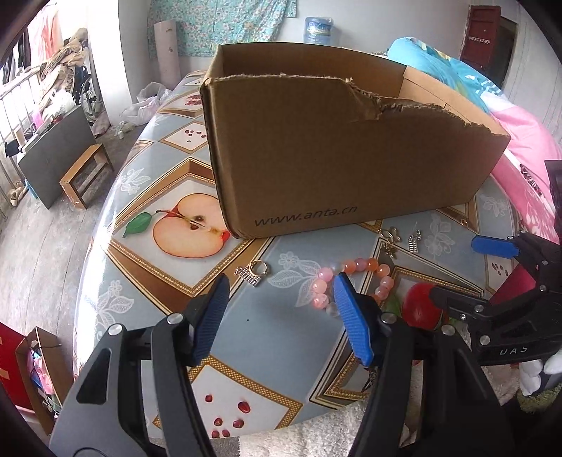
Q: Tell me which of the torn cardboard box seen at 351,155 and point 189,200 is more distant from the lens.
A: The farther one is point 189,200.
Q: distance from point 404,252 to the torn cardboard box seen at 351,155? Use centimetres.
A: Straight line: 10.2 centimetres.
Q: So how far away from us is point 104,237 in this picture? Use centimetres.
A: The camera is 14.5 centimetres from point 104,237.
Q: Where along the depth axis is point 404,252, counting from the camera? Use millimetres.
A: Around 160 millimetres.
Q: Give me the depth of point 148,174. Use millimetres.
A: It's about 194 millimetres away.
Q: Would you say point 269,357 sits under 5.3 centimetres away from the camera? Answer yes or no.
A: No
